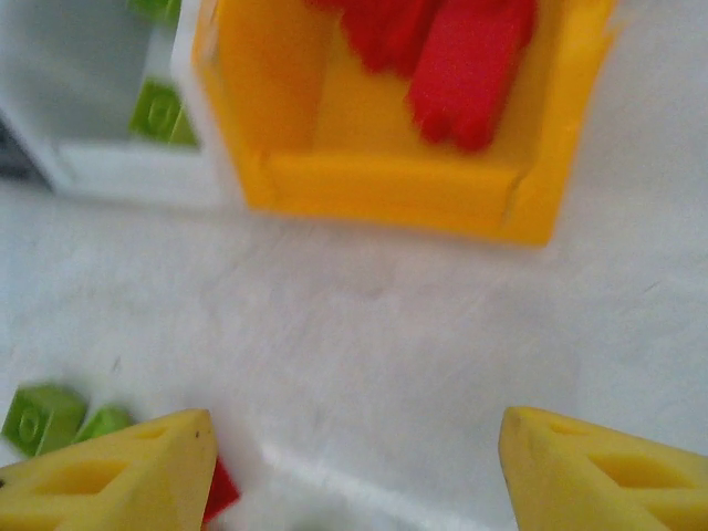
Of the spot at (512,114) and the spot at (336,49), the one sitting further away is the spot at (336,49).
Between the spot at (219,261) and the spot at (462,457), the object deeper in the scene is the spot at (219,261).
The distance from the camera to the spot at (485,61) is 153mm.
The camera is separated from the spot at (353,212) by 166mm.
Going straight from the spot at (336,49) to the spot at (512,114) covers 89mm.
